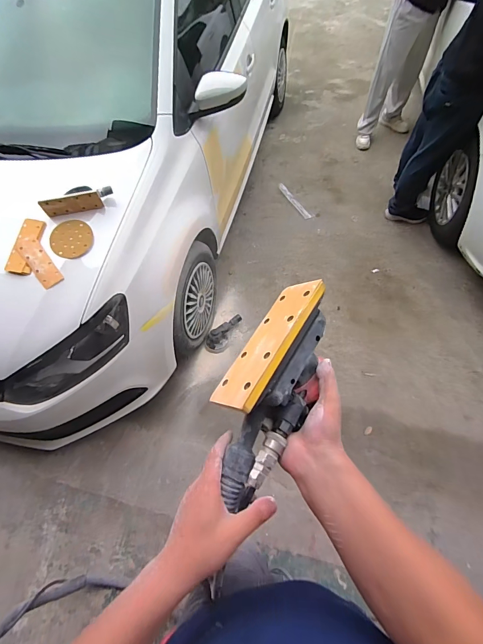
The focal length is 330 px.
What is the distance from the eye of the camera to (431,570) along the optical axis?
0.315 m

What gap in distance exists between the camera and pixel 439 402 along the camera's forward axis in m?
1.646

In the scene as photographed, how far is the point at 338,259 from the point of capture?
2267 millimetres

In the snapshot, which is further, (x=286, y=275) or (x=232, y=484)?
(x=286, y=275)

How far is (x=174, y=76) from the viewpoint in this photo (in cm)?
141.9

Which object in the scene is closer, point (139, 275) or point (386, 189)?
point (139, 275)

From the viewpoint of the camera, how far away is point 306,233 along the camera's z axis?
94.73 inches

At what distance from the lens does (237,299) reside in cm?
217.7

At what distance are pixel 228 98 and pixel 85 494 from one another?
188.6 cm

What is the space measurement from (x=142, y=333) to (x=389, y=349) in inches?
52.75

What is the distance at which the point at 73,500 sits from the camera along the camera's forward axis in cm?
147.4

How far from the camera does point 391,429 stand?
1.571 metres

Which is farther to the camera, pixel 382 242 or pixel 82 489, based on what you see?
pixel 382 242

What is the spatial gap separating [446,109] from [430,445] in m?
1.705

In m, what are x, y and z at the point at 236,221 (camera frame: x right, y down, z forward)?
(-0.040, -0.735, 2.460)

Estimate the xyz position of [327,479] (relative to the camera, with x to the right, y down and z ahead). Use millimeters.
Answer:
(93, 170, 364)

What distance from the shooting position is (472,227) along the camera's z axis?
1.776 metres

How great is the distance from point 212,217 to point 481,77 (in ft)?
4.772

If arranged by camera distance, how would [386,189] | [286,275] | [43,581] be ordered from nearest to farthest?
[43,581], [286,275], [386,189]

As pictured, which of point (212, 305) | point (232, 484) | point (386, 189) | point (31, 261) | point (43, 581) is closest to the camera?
point (232, 484)

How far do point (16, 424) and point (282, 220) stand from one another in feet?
6.697

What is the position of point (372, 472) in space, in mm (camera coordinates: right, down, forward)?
(593, 680, 1511)

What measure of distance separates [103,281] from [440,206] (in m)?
2.120
